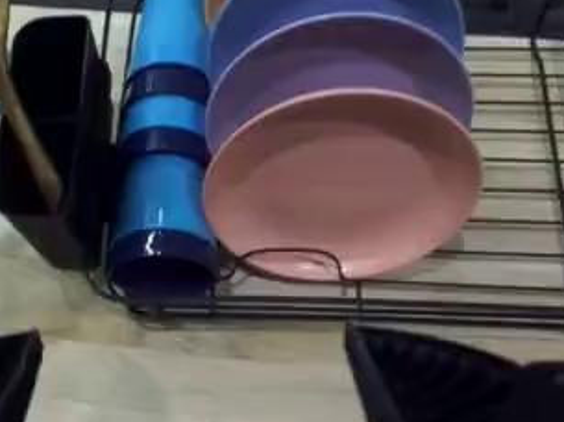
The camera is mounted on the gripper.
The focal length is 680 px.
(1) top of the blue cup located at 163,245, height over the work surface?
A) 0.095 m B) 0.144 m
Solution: A
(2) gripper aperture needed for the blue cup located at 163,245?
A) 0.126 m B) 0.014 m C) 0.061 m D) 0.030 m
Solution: C
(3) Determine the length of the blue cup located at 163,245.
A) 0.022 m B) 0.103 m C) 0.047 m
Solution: B
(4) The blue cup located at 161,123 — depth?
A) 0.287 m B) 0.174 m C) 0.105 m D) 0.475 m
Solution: D
